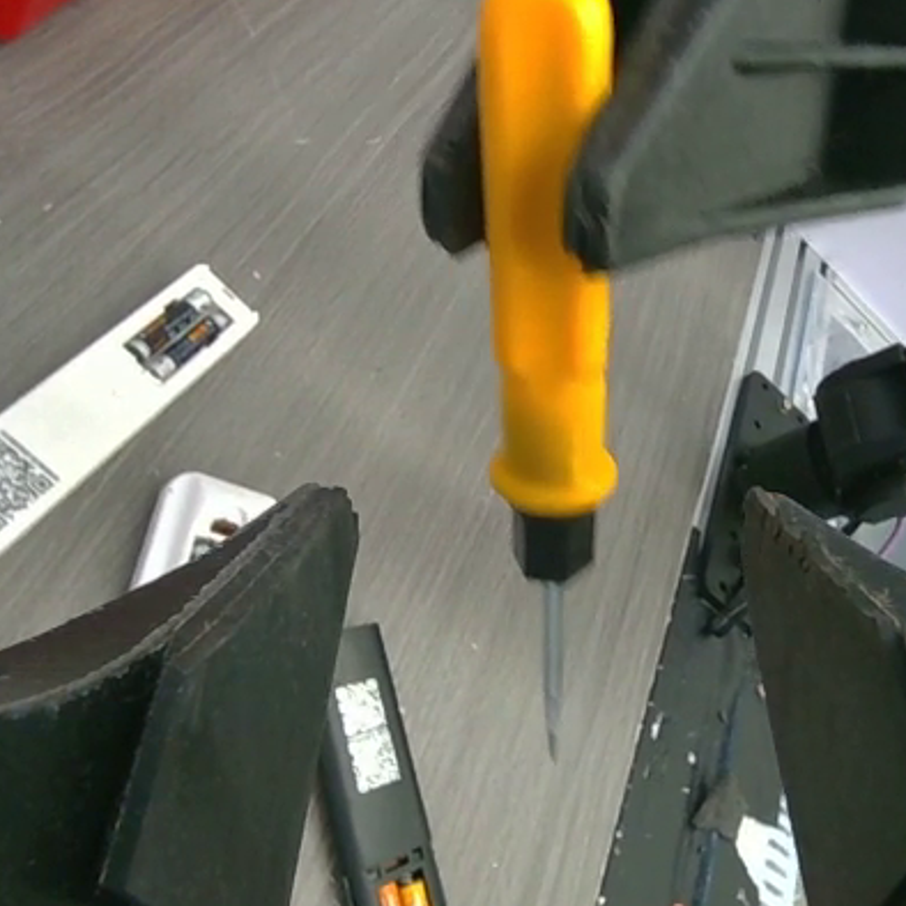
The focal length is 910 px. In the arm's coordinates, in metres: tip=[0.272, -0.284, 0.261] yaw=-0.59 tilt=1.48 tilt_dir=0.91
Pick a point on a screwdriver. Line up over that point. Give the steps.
Screwdriver: pixel (546, 42)
Going straight down, the gripper lands at: (125, 753)
Offset right in the image ≈ -0.042 m (measured parallel to the ground, though from here the point appears right of the landing spot)
Offset up in the image ≈ 0.023 m
Image right, in the arm's axes = (cos(yaw), sin(yaw)) = (cos(-0.59), sin(-0.59)) = (0.831, -0.556)
Image up, in the arm's axes = (-sin(yaw), cos(yaw)) = (0.556, 0.831)
Move = offset right * image right + offset up * image up = -0.042 * (0.831, -0.556) + 0.023 * (0.556, 0.831) = (-0.022, 0.042) m
Goal = tip + move = (0.272, -0.284) + (-0.022, 0.042) = (0.250, -0.242) m
Distance to move = sqrt((-0.022)^2 + 0.042^2) = 0.047 m
Lined up already (within 0.02 m)? 0.047 >= 0.02, so no
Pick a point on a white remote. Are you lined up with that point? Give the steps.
White remote: pixel (19, 467)
Going straight down, the gripper lands at: (125, 753)
Offset right in the image ≈ -0.062 m
Offset up in the image ≈ 0.082 m
Image right, in the arm's axes = (cos(yaw), sin(yaw)) = (cos(-0.59), sin(-0.59)) = (0.831, -0.556)
Image up, in the arm's axes = (-sin(yaw), cos(yaw)) = (0.556, 0.831)
Move = offset right * image right + offset up * image up = -0.062 * (0.831, -0.556) + 0.082 * (0.556, 0.831) = (-0.006, 0.103) m
Goal = tip + move = (0.272, -0.284) + (-0.006, 0.103) = (0.266, -0.181) m
Distance to move = sqrt((-0.006)^2 + 0.103^2) = 0.103 m
Lined up (within 0.02 m)? 0.103 >= 0.02, so no
